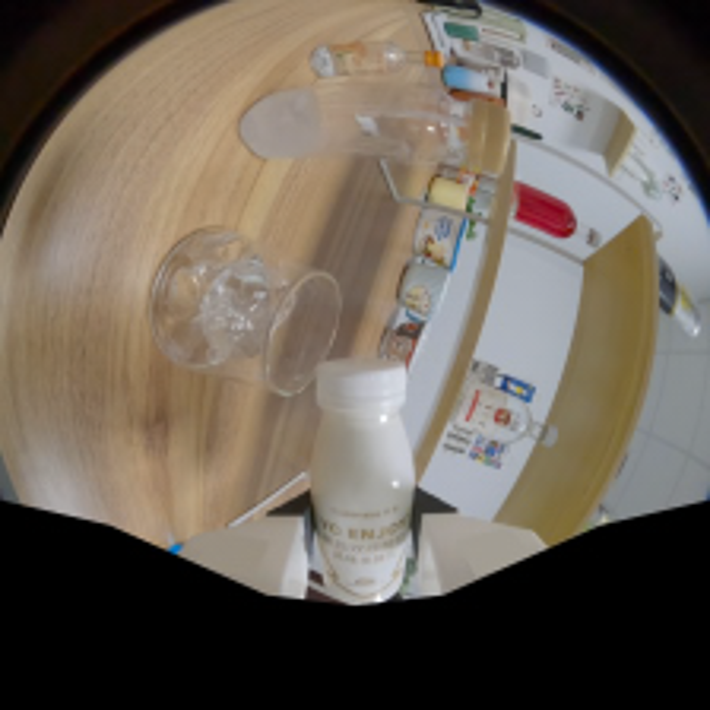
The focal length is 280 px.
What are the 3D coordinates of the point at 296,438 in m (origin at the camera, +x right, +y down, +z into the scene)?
(-0.081, 0.113, 0.364)

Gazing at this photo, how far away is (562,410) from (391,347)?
1.295 feet

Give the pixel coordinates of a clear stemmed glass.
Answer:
(245,312)

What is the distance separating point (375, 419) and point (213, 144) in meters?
0.164

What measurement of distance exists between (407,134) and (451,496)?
2319 mm

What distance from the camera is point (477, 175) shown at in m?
0.533

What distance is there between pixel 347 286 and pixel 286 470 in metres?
0.272

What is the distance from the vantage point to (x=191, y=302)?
10.7 centimetres

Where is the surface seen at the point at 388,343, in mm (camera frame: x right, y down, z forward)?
(75, -30, 626)

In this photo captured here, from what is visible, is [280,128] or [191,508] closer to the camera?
[280,128]

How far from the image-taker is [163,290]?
111 millimetres

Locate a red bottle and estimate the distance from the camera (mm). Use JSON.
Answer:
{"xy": [543, 210], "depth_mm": 165}

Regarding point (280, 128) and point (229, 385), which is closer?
point (280, 128)

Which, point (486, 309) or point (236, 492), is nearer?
point (486, 309)

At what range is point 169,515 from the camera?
0.161 metres

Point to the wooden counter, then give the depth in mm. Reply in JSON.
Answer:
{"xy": [128, 286], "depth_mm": 97}

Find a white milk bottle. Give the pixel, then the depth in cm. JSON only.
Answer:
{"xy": [362, 477], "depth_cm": 9.2}

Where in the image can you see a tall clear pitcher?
[350,118]

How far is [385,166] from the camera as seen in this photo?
29.5 centimetres

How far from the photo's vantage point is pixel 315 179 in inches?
7.85

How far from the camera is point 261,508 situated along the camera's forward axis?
326mm

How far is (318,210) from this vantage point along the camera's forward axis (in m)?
0.225

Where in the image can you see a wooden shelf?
[610, 381]
